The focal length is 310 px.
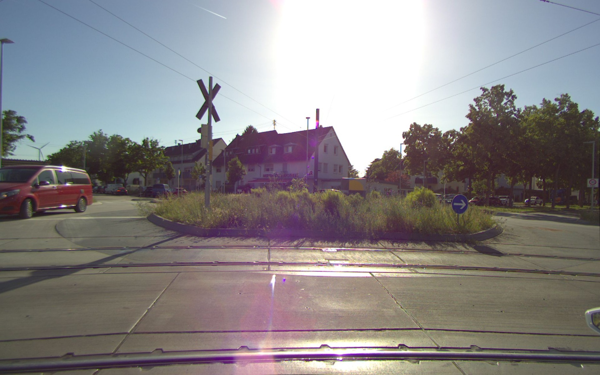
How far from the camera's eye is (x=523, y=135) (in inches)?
1315

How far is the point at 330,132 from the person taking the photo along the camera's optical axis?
47111mm

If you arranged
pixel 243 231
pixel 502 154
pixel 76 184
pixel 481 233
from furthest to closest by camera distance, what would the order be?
pixel 502 154 → pixel 76 184 → pixel 481 233 → pixel 243 231

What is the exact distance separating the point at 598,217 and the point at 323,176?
30.8 meters

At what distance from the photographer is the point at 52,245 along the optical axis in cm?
643

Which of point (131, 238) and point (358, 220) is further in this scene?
point (358, 220)

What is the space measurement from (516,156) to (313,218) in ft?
110

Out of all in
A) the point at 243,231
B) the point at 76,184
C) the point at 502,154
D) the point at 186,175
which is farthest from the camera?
the point at 186,175

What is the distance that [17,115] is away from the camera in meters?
36.2

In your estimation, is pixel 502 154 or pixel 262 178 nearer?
pixel 502 154

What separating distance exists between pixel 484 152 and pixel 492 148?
140cm

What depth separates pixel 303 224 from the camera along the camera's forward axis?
360 inches

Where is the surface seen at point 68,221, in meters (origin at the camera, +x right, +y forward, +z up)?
(-7.08, 9.32, -0.93)

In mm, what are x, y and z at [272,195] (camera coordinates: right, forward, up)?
(-1065, 11147, -212)

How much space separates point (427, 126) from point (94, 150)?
71.5 metres

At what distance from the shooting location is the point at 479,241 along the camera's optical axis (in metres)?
8.23

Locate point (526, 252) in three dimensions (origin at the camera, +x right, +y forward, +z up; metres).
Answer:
(5.30, 7.29, -1.42)

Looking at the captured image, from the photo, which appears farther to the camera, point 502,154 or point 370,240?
point 502,154

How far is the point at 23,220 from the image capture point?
9.50 m

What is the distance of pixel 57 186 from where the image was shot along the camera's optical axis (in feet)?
40.6

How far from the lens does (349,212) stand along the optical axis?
929cm

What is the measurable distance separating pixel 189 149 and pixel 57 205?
57495 mm

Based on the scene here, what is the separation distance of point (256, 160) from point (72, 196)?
127 feet
